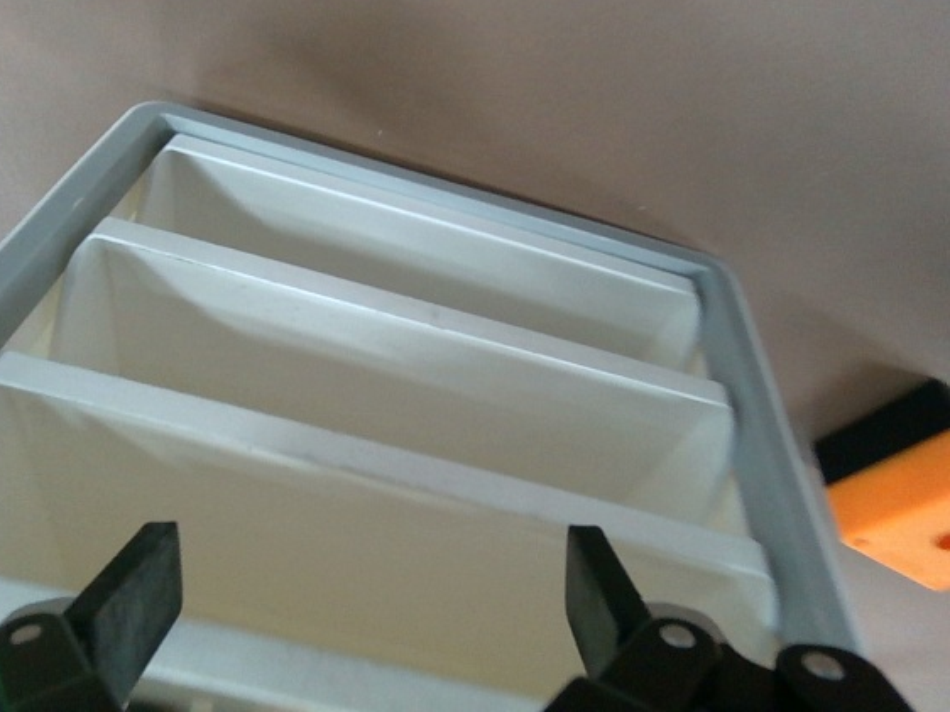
Under 1 inch from my fingertips to the uppermost drawer at 374,560?
Answer:
no
